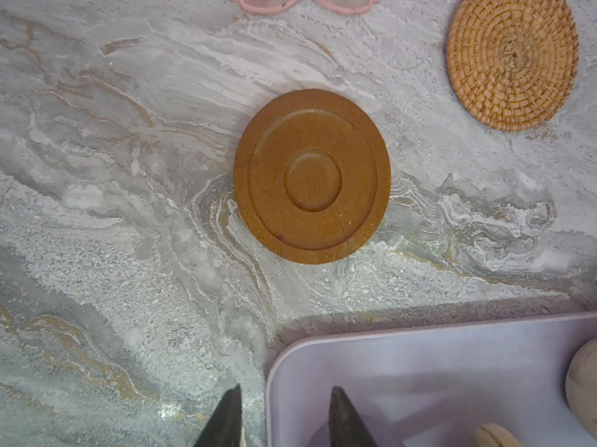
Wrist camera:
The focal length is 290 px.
Operator: After a 3 inches push forward along its pointing axis, is the end effector still shy of the wooden coaster at column 313, row 168? (yes/no)
Robot: yes
Operator: For alignment with the wooden coaster at column 313, row 168, would you move the gripper left or right? Tell me briefly.
Robot: Right.
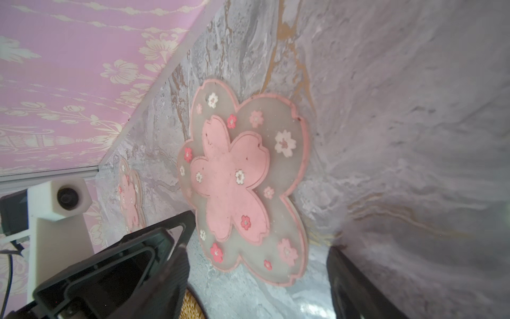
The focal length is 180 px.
Operator: After a 1 inch push forward along its pointing axis, is the end effector still shy of the pink flower coaster at column 243, row 157? (yes/no)
Robot: yes
